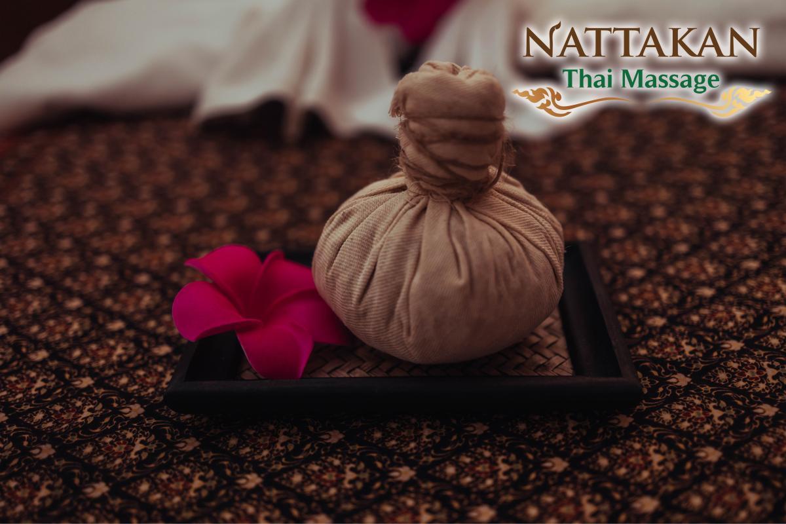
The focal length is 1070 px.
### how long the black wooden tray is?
About 19.3 cm

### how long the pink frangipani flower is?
About 7.5 cm

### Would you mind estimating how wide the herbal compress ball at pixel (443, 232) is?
About 12.0 cm

